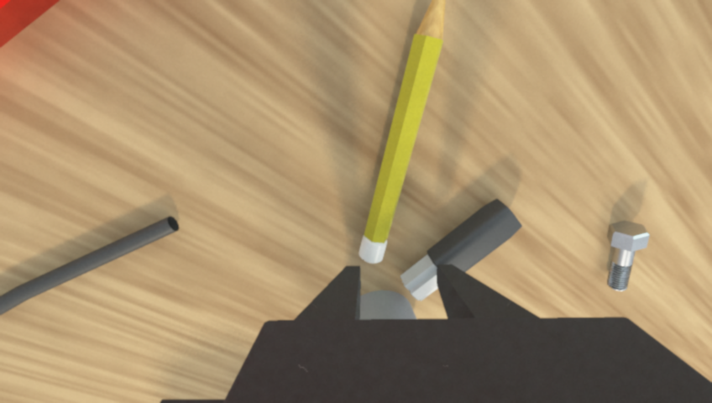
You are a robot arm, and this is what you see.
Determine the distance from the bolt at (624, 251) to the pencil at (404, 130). 4.6 in.
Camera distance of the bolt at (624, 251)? 5.9 in.
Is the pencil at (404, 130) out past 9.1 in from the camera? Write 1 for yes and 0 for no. 0
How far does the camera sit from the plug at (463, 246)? 5.1 in.
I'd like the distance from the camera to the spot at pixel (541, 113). 4.9 in.
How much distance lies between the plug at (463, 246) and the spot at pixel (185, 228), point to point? 4.0 in.
